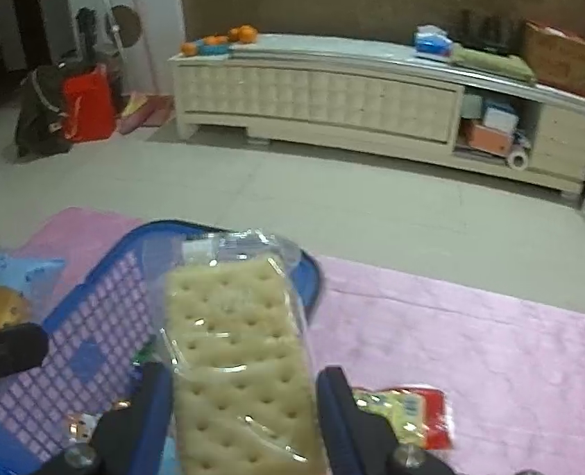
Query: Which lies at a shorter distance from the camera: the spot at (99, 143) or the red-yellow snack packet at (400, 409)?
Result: red-yellow snack packet at (400, 409)
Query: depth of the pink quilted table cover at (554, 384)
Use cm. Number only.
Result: 35.7
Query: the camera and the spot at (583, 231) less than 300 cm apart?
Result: yes
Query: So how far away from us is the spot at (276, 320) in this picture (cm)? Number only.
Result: 13.5
